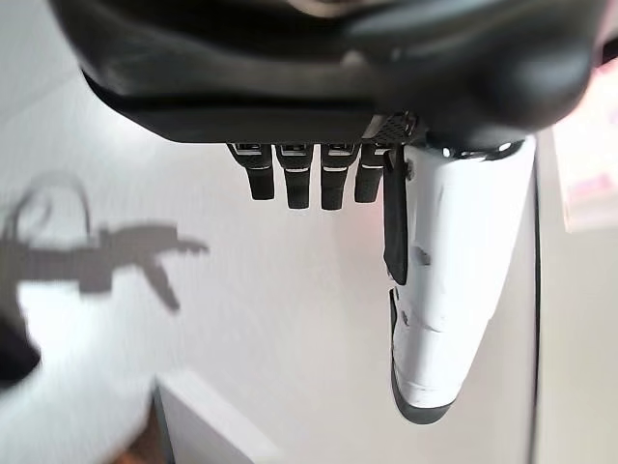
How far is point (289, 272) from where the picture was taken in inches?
29.11

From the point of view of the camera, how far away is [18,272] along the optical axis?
18.05 inches

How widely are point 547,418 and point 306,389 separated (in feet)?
3.716

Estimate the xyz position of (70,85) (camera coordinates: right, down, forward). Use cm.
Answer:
(-43.6, -24.8, 55.0)

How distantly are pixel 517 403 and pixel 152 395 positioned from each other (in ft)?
4.257

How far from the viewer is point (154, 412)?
0.522 m

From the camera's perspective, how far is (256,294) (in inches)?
26.67

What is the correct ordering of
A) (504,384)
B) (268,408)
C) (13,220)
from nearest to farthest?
(13,220) < (268,408) < (504,384)

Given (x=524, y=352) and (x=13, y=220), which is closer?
(x=13, y=220)

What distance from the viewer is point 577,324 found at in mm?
1291

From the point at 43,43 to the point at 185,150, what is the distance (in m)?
0.280

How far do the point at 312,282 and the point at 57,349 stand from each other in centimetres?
48.5

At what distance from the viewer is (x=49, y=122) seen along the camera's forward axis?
20.49 inches

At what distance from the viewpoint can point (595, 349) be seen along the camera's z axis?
4.125ft

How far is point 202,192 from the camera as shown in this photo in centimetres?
65.2

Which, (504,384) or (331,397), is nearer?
(331,397)

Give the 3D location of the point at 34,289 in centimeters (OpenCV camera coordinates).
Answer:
(-42.2, 9.3, 46.5)

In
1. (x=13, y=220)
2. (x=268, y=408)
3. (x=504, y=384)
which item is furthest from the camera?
(x=504, y=384)

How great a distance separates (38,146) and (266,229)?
42.2 cm

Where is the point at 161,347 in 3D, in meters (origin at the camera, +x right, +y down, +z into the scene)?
(-0.274, 0.211, 0.549)

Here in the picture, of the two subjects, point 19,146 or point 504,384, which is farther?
point 504,384

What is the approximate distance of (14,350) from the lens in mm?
419

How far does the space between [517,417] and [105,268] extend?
1.436 m
